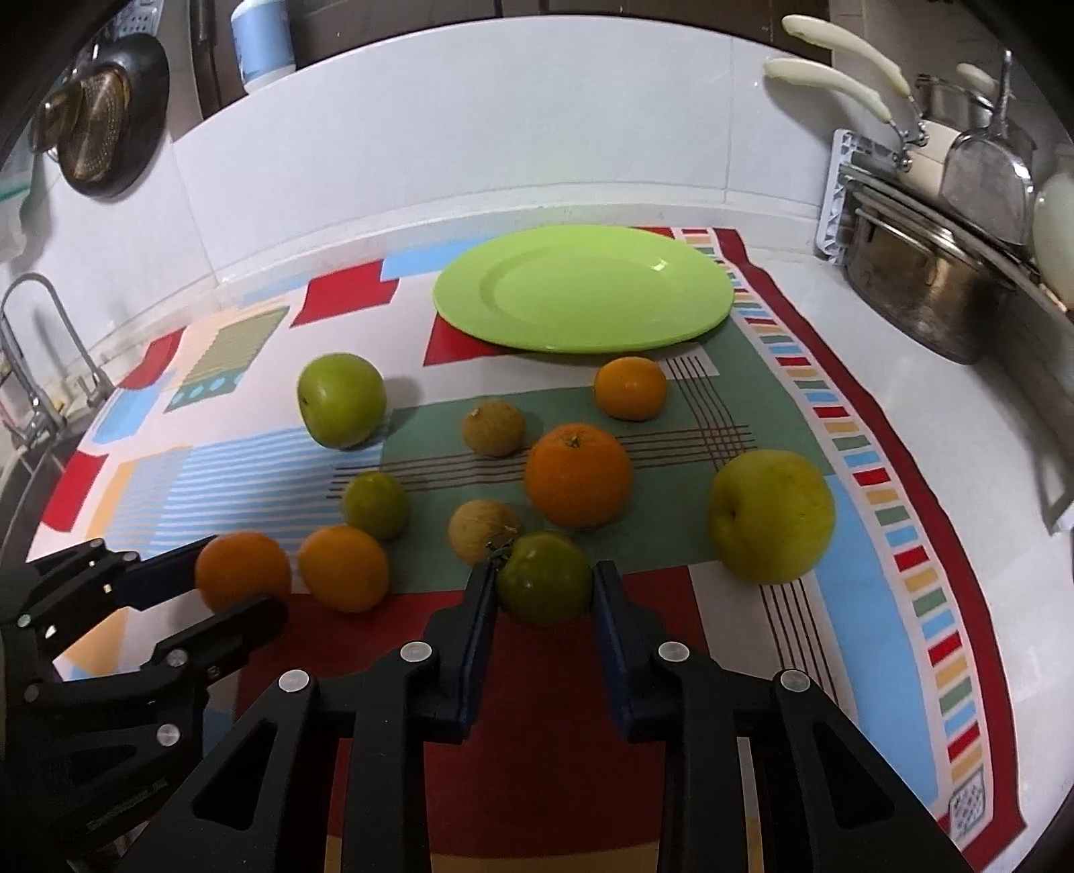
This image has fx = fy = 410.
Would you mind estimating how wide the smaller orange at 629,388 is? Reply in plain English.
3.5cm or so.

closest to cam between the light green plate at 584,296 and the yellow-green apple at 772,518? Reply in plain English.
The yellow-green apple is the nearer one.

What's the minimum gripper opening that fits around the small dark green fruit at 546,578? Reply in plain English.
Close to 2.6cm.

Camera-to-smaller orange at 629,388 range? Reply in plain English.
Approximately 18.5cm.

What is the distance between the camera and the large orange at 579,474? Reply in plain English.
Looks like 14.5cm.

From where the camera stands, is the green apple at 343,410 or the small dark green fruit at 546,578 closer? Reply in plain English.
The closer one is the small dark green fruit.

